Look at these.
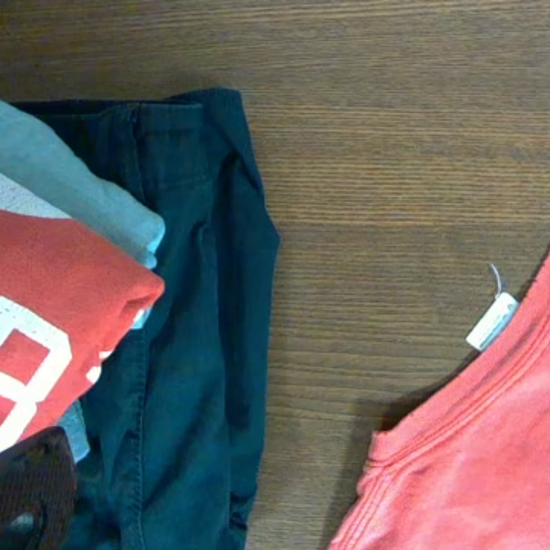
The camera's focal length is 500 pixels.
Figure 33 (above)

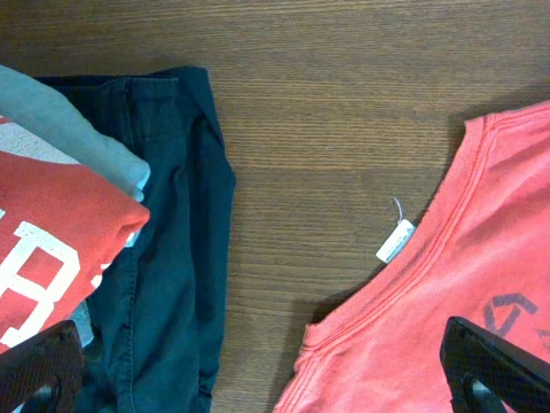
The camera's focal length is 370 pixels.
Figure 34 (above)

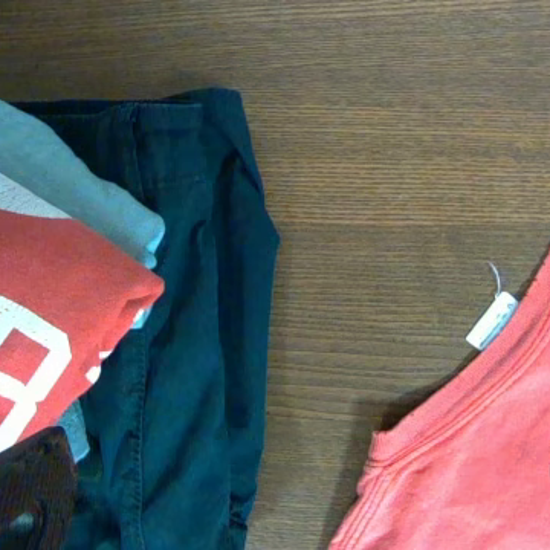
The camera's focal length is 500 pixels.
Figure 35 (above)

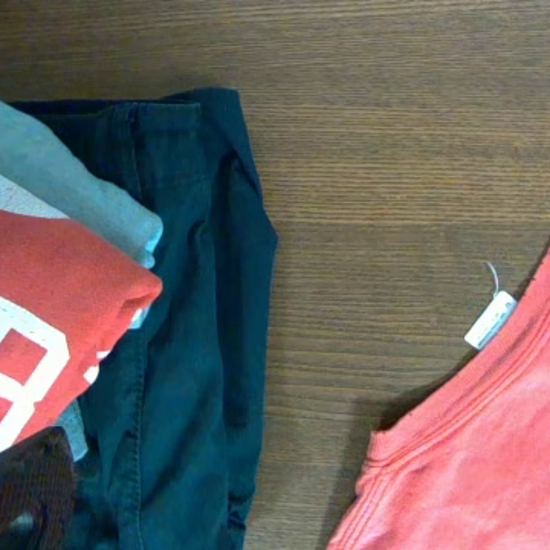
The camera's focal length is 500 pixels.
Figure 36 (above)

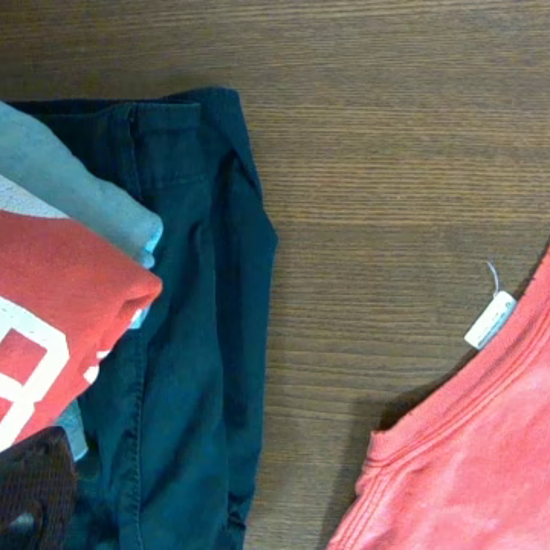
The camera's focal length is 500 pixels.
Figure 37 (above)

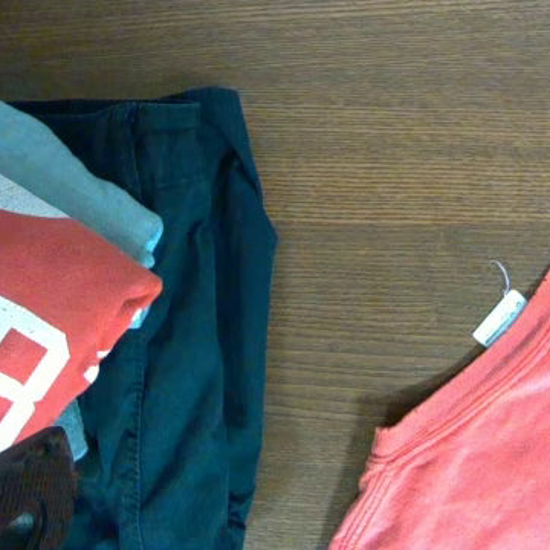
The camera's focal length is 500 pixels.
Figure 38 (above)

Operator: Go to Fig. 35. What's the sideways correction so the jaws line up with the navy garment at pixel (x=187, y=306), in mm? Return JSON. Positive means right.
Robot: {"right_mm": -63}
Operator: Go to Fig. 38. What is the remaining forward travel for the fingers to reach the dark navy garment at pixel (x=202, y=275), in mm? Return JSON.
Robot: {"answer_mm": 149}
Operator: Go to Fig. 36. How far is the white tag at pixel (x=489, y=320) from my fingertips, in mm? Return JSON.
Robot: {"answer_mm": 190}
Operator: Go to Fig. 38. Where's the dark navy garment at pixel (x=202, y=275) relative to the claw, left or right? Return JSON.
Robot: {"answer": "left"}
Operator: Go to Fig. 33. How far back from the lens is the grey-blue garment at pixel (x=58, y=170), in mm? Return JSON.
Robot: {"answer_mm": 211}
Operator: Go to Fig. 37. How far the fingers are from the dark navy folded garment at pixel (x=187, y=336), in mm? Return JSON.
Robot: {"answer_mm": 155}
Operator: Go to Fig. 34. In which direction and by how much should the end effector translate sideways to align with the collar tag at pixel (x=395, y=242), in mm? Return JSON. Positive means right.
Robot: {"right_mm": 93}
